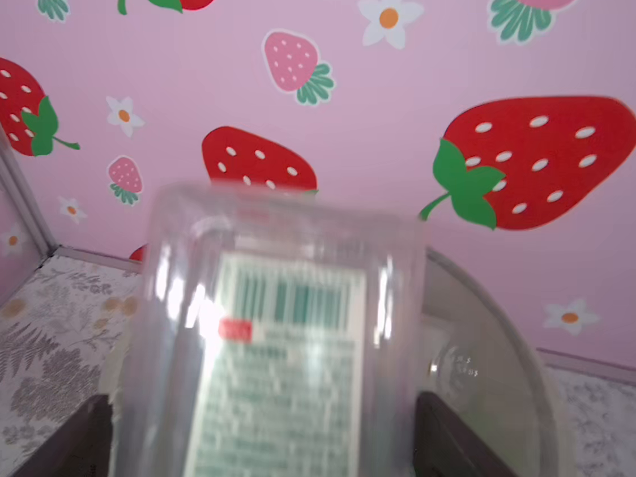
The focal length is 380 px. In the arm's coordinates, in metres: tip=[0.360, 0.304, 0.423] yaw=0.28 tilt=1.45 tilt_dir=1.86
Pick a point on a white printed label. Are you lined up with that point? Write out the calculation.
White printed label: pixel (272, 369)
Spot straight below the gripper: (258, 418)
Gap right in the image ≈ 0.005 m
Gap up in the image ≈ 0.000 m
Image right, in the arm's axes = (cos(yaw), sin(yaw)) = (cos(0.28), sin(0.28)) = (0.961, 0.276)
Image up, in the arm's axes = (-sin(yaw), cos(yaw)) = (-0.276, 0.961)
Move = gap right × image right + gap up × image up = 0.005 × (0.961, 0.276) + 0.000 × (-0.276, 0.961) = (0.005, 0.001) m
Goal = tip + move = (0.360, 0.304) + (0.005, 0.001) = (0.365, 0.305) m
Length of the move = √(0.005² + 0.001²) = 0.005 m
Lined up (within 0.02 m)? 0.005 < 0.02, so yes
